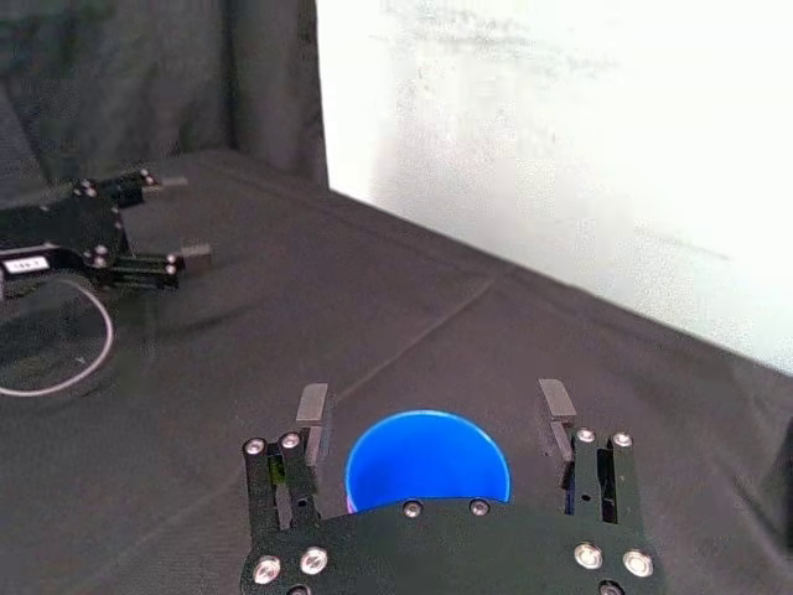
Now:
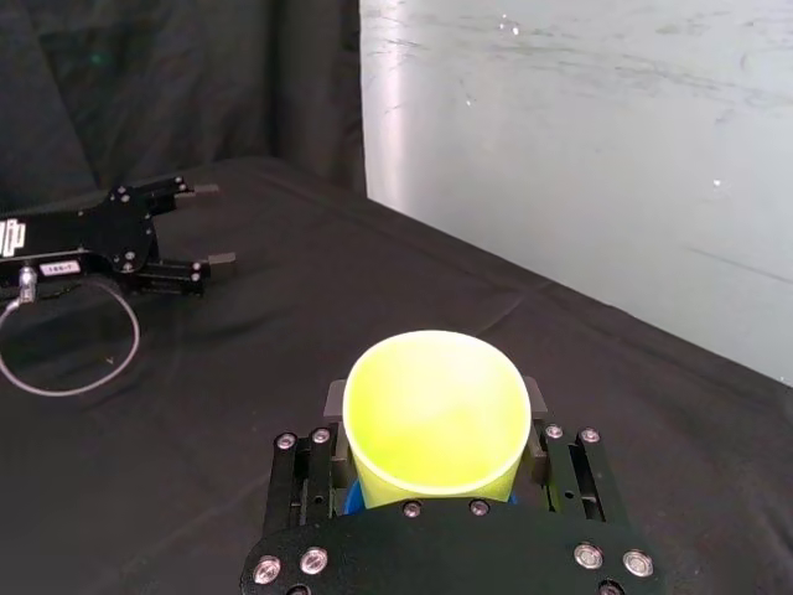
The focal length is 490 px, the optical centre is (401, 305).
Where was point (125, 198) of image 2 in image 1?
[91, 192]
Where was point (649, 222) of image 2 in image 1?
[604, 206]
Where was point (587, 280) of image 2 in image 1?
[548, 264]
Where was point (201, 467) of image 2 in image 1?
[187, 458]
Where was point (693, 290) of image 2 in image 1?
[646, 270]
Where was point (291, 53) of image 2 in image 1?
[247, 44]
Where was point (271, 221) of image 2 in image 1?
[237, 214]
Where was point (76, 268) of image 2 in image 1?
[43, 264]
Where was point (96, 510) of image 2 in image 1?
[81, 506]
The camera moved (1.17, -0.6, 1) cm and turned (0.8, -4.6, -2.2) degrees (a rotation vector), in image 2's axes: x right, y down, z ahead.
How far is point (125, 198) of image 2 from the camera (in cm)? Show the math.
In image 1: (91, 192)
Lens distortion: small
Without the rotation = (91, 192) rotated by (-0.8, 4.6, 2.2) degrees = (149, 194)
Disparity in x = 149 - 125 = 24 px
Pixels from centre = 149 - 401 = -252 px
Depth = (focal length · move right - pixels from centre · move ahead) / disparity = (490 · 1.17 - (-252) · 1) / 24 = (573.3 - (-252)) / 24 = 825.3 / 24 = 34.4 cm
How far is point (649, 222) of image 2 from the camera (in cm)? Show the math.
In image 1: (604, 206)
Lens distortion: small
Without the rotation = (604, 206) rotated by (-0.8, 4.6, 2.2) degrees = (655, 218)
Disparity in x = 655 - 649 = 6 px, too small to triangulate
Estimated depth ≈ 64.3 cm
